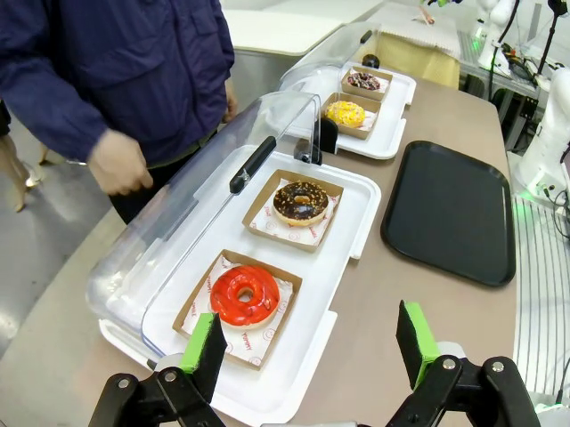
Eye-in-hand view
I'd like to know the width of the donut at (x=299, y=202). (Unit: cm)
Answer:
9.1cm
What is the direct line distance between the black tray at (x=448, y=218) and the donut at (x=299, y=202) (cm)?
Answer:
28.8cm
